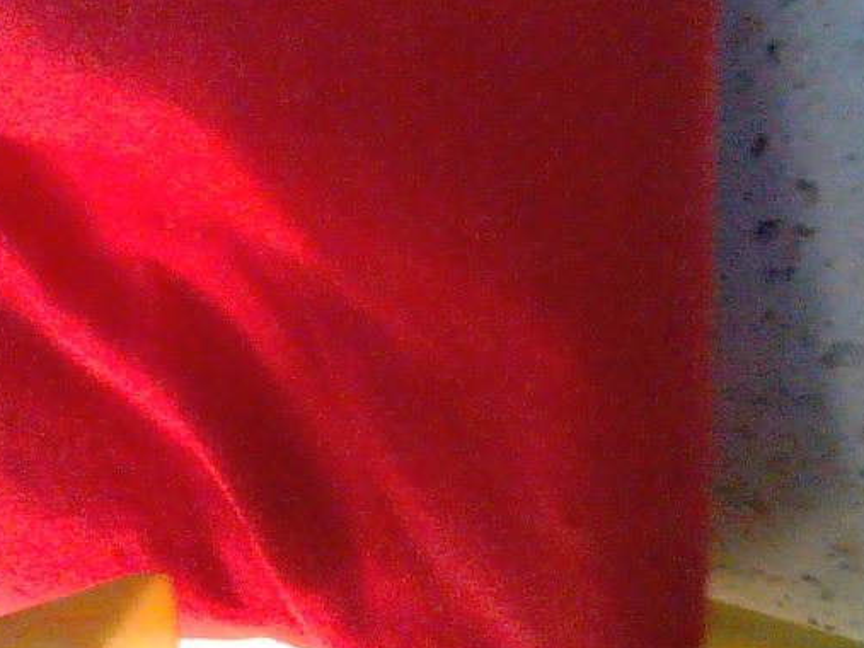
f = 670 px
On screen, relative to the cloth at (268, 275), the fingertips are lower.
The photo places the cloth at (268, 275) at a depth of 3.8 in.
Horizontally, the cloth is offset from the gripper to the left.
